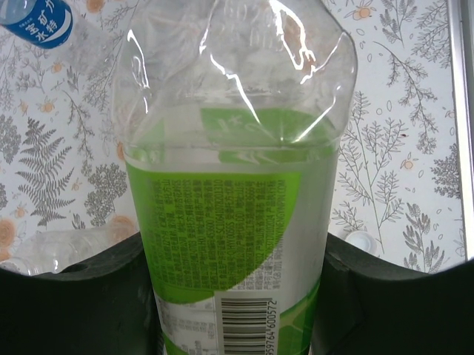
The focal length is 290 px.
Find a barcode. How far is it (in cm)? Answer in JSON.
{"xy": [249, 319], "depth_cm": 7.7}
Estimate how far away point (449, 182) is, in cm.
28.4
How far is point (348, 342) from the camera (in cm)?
7.0
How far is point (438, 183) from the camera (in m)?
0.286
